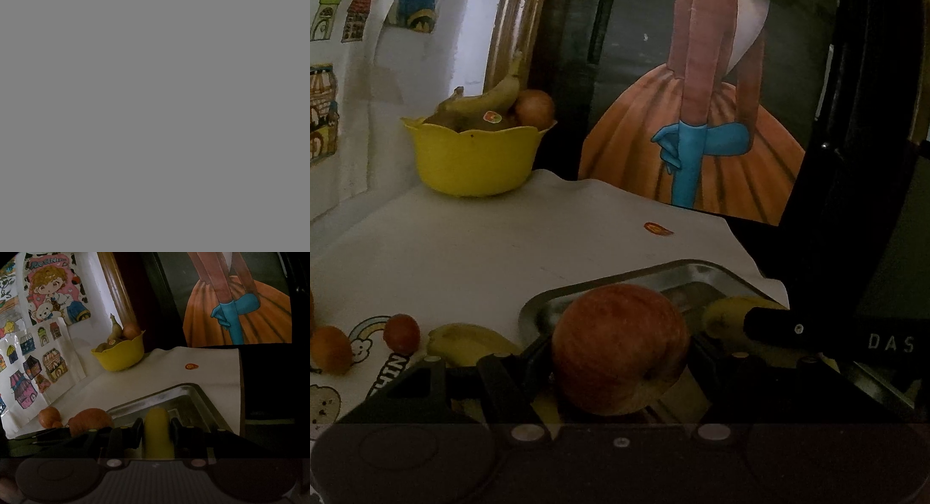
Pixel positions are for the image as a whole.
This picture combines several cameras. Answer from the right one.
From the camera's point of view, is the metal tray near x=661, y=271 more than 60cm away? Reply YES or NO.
NO
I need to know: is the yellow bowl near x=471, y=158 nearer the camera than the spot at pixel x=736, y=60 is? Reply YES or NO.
YES
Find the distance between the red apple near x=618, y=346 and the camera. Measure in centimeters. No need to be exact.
11cm.
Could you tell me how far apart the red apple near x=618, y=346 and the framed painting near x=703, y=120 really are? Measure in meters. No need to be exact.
Best guess: 0.72m.
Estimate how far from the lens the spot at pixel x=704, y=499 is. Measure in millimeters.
Somewhere near 38mm.
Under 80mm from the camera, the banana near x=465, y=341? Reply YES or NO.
NO
